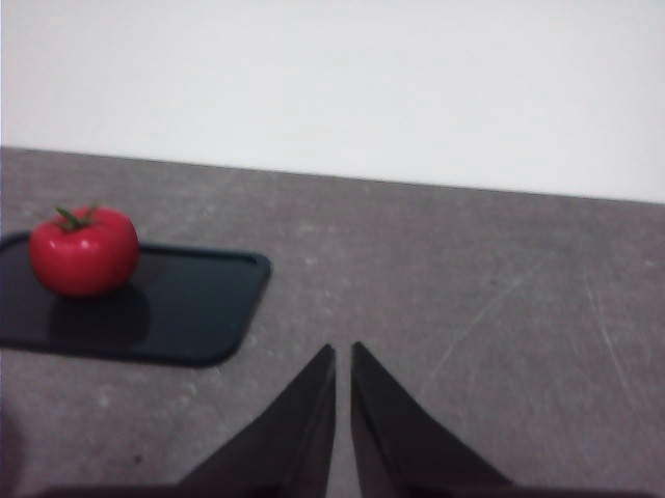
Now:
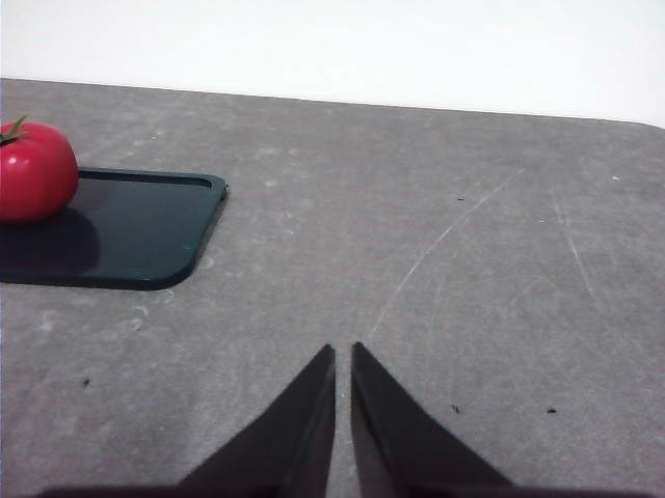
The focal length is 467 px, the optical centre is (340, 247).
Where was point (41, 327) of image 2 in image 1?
[98, 402]
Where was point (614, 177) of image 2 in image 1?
[647, 263]
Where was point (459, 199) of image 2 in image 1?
[492, 282]
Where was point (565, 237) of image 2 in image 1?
[599, 325]
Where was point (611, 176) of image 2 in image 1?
[644, 262]
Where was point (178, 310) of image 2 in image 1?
[223, 390]
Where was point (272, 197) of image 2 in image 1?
[312, 276]
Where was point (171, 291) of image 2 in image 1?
[218, 369]
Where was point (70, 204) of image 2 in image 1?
[129, 281]
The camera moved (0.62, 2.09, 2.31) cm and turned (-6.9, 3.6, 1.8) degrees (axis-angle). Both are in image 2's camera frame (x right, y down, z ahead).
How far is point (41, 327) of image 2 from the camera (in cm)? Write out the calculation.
Same point in image 1: (98, 402)
Lens distortion: small
Without the rotation = (98, 402) rotated by (6.9, -3.6, -1.8) degrees = (73, 354)
Shift in x = 73 − 41 = 32 px
Pixels from centre = 73 − 340 = -267 px
Depth = (focal length × move right − pixels from centre × move ahead) / shift = (467 × 0.62 − (-267) × 2.31) / 32 = (289.54 − (-616.77)) / 32 = 906.31 / 32 = 28.3 cm
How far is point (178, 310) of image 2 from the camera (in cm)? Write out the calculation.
Same point in image 1: (223, 390)
Lens distortion: small
Without the rotation = (223, 390) rotated by (6.9, -3.6, -1.8) degrees = (199, 336)
Shift in y = 336 − 310 = 26 px
Pixels from centre = 336 − 247 = 89 px
Depth = (focal length × move down − pixels from centre × move ahead) / shift = (467 × 2.09 − 89 × 2.31) / 26 = (976.03 − 205.59) / 26 = 770.44 / 26 = 29.6 cm
